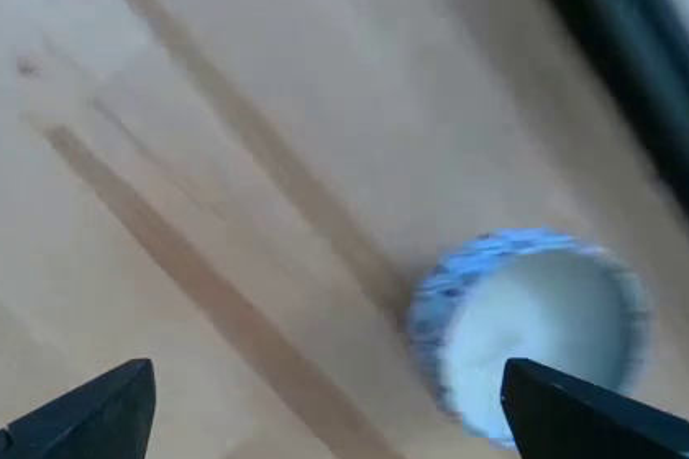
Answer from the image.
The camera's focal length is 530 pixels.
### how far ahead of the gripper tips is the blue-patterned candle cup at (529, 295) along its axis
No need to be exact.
The blue-patterned candle cup at (529, 295) is 4 centimetres ahead.

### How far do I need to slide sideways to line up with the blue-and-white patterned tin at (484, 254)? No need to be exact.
Close to 4 centimetres right.

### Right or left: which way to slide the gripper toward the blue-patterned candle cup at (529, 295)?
Should be right.

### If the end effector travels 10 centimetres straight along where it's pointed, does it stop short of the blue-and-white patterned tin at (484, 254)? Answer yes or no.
No.

